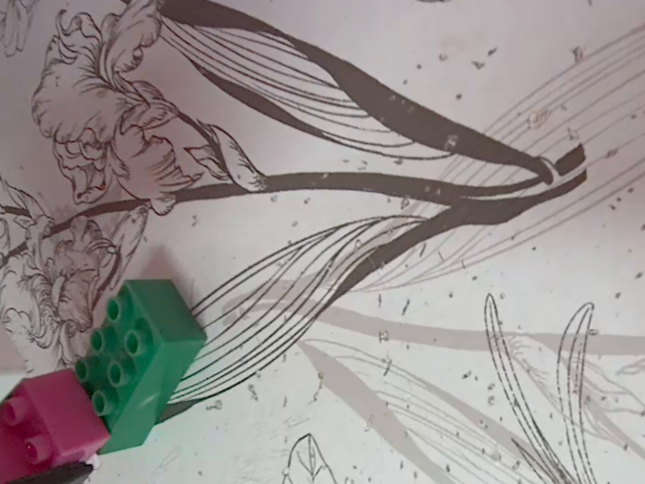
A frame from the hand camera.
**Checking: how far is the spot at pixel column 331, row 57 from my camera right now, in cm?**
22.9 cm, roughly.

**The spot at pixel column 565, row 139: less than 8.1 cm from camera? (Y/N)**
N

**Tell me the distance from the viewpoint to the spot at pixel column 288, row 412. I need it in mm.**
Depth: 238 mm.

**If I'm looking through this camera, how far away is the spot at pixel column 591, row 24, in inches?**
Estimated at 6.5 in.

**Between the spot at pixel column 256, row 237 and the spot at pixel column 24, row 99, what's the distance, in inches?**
I'd say 6.7 in.

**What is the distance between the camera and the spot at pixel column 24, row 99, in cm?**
Approximately 36.4 cm.

